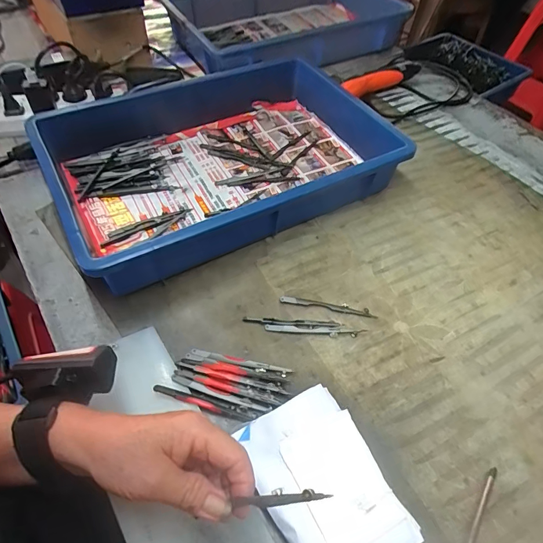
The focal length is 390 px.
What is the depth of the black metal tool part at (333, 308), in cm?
44.2
